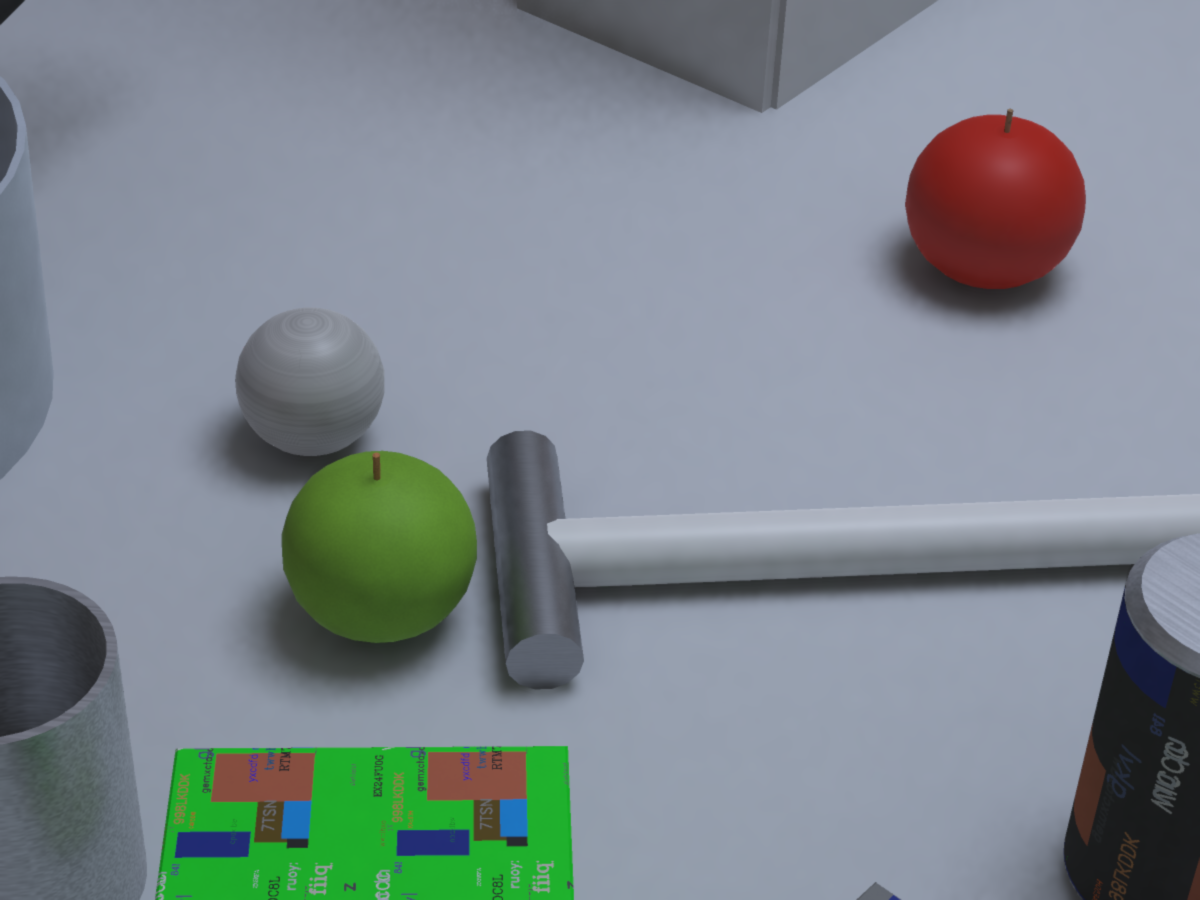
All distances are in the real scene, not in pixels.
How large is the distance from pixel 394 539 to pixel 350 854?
0.252 m

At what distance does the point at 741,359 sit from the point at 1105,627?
19.8 centimetres

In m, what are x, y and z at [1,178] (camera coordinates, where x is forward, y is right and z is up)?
(0.921, -0.236, 0.107)

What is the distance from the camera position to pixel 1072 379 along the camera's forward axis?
3.137ft

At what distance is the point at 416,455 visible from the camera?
90.5cm

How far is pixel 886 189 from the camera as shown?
1.062 m

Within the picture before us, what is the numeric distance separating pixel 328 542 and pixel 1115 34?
0.581 metres

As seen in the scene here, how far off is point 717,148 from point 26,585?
482 mm

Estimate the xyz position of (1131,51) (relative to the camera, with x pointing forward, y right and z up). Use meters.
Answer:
(1.168, 0.266, 0.199)

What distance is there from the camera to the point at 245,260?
3.288 feet

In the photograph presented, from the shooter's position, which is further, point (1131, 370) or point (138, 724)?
point (1131, 370)

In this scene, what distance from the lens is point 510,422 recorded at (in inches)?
36.31

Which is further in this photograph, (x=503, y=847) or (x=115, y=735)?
(x=115, y=735)

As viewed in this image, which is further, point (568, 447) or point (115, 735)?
point (568, 447)

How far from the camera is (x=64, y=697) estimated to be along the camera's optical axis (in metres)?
0.728

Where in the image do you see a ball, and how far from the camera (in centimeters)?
[310, 381], 86.4 centimeters

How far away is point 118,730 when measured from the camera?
2.250ft

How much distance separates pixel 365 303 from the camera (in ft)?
3.218
